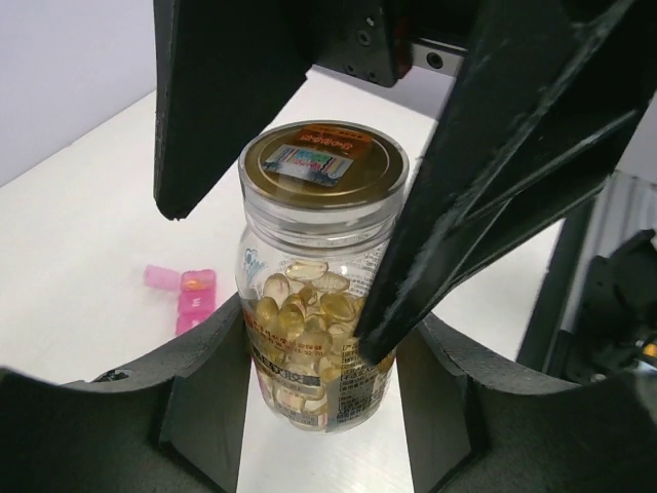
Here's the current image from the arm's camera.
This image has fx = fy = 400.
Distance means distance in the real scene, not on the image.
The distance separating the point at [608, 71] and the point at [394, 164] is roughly five centimetres.
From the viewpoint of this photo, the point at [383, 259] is eight centimetres away.
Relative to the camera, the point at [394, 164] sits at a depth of nine centimetres.
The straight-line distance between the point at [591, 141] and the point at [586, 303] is fifty centimetres.
